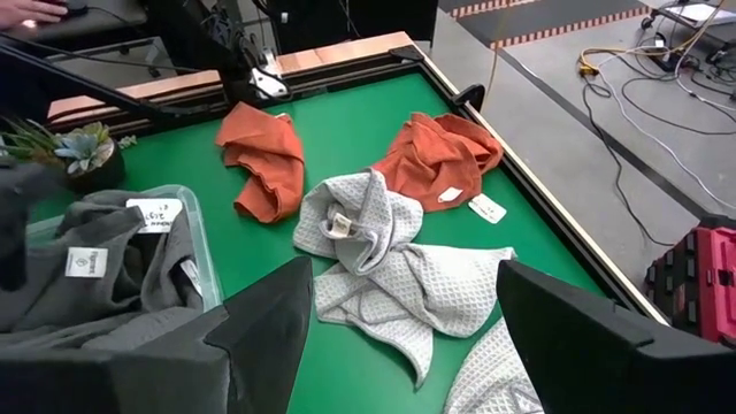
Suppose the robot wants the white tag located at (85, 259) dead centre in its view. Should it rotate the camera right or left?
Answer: left
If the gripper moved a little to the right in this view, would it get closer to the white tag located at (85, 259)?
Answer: no
